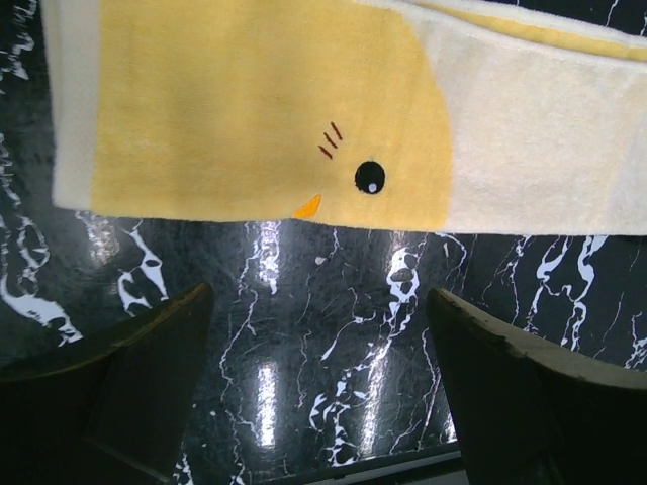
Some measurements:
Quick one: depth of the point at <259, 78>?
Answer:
0.188 metres.
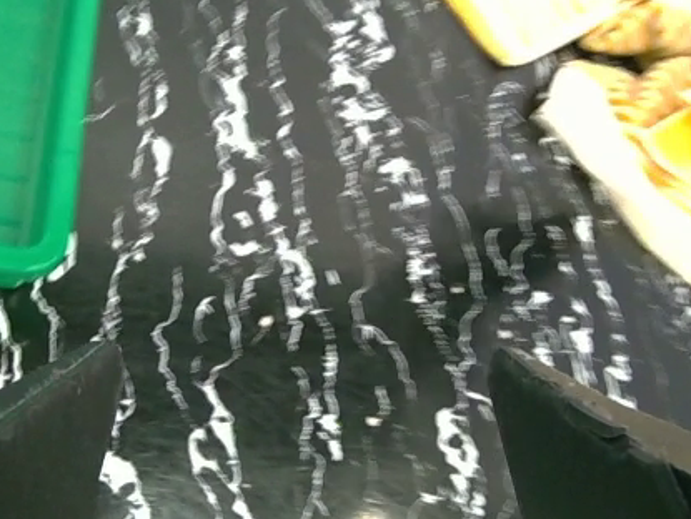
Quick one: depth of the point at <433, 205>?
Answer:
0.498 metres.
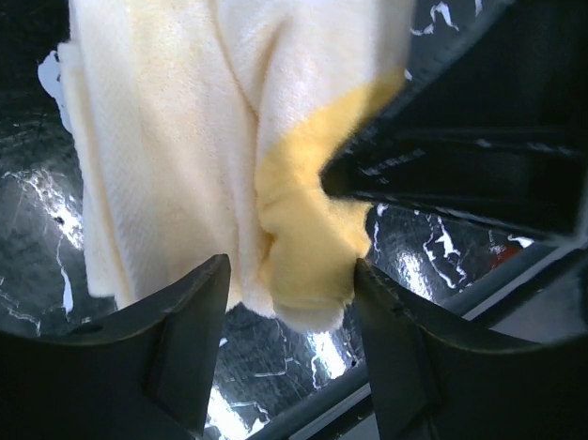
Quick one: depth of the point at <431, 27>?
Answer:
0.173 metres.
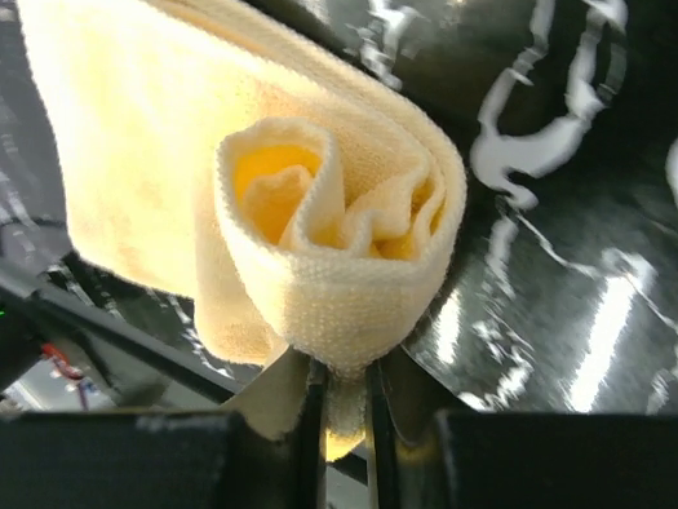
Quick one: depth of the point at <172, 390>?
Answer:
0.366 metres.
